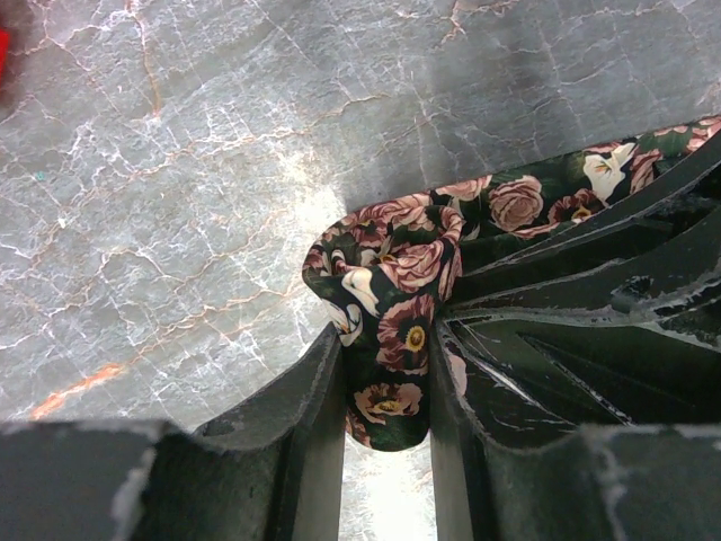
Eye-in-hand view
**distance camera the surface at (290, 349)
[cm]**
20.2

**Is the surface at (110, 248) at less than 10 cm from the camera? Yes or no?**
no

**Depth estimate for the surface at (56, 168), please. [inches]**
7.5

